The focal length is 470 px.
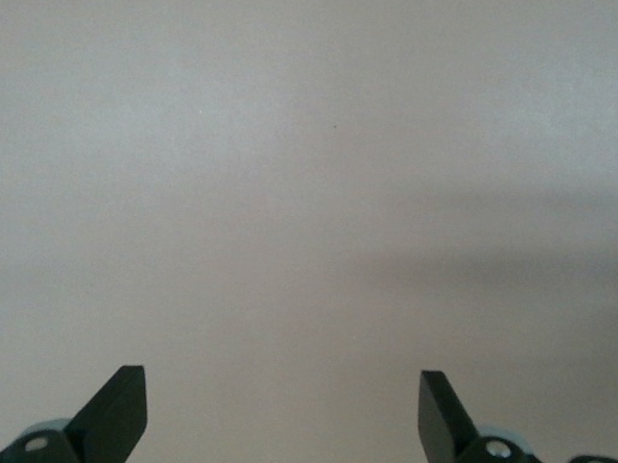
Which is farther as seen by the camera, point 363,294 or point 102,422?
point 363,294

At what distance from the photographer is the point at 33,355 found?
0.632 m

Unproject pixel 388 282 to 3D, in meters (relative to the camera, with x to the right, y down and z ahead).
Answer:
(0.101, 0.065, 0.595)

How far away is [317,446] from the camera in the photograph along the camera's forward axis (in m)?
0.631

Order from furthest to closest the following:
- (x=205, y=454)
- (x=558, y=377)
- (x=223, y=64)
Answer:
(x=205, y=454), (x=558, y=377), (x=223, y=64)

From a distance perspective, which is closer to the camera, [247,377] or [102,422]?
[102,422]

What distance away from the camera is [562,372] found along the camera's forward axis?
60.0cm

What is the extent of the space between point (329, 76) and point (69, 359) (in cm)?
50.7

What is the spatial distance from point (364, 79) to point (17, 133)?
444mm

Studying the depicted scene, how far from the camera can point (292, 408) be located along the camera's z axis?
0.625 m

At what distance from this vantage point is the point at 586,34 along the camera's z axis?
54.0 cm

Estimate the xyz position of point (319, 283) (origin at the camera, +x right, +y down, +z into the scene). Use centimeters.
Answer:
(1.4, 6.7, 59.9)

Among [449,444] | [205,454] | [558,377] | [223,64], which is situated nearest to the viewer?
[449,444]

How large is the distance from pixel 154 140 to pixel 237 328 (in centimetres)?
26.2

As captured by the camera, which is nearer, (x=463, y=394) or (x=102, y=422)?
(x=102, y=422)

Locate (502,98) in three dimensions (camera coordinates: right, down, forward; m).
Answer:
(0.234, -0.161, 0.555)

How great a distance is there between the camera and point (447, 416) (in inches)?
4.80

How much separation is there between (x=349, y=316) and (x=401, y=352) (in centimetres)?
8.3

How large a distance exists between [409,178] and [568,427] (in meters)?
0.391

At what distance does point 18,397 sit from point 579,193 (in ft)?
2.579

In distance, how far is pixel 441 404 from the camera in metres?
0.128

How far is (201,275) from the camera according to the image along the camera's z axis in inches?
23.80

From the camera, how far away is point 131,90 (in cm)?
57.4
